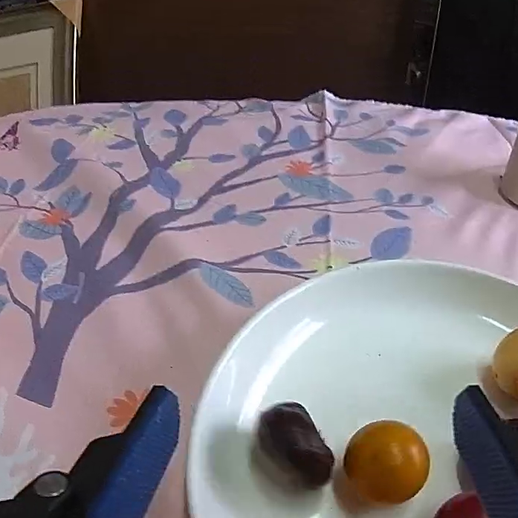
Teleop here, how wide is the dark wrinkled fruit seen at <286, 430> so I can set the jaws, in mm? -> ~22 mm.
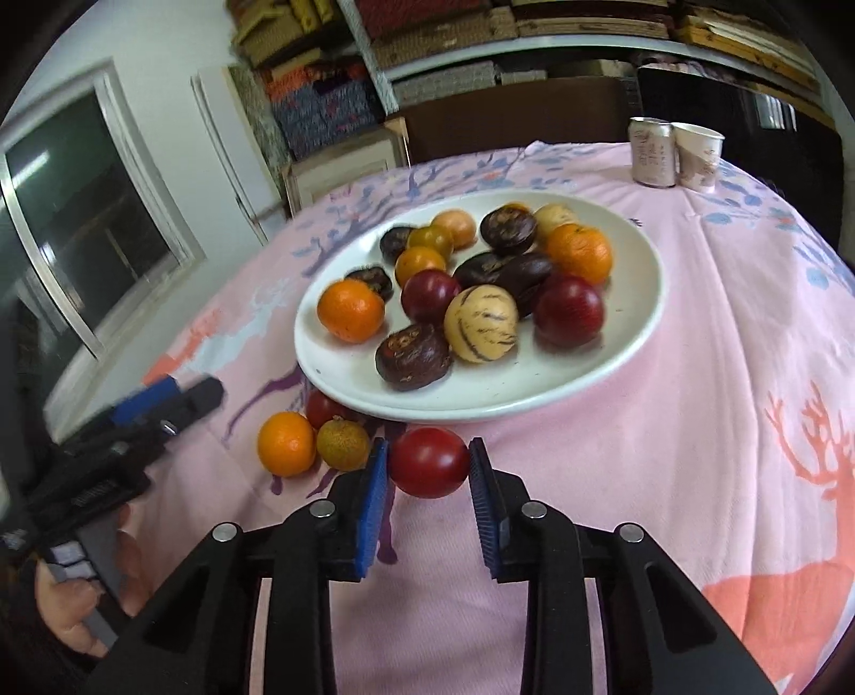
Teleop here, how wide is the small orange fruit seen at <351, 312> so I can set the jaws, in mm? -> ~43 mm.
